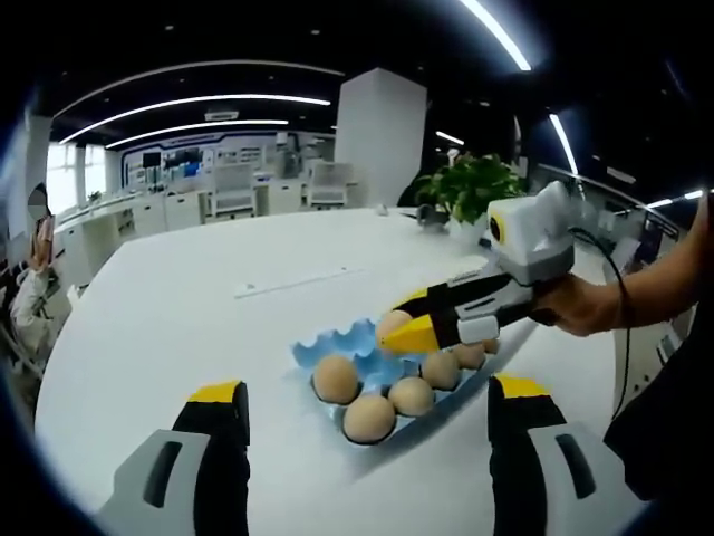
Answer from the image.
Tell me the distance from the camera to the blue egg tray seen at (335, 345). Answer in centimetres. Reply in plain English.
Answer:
It's about 27.0cm away.
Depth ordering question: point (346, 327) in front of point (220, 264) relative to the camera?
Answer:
Yes.
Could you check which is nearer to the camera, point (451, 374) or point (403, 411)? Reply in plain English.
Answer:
Point (403, 411), by the look of it.
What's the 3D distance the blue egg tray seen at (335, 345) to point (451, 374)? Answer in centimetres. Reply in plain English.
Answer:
It comes to 13.6cm.
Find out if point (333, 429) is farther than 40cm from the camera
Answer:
No.
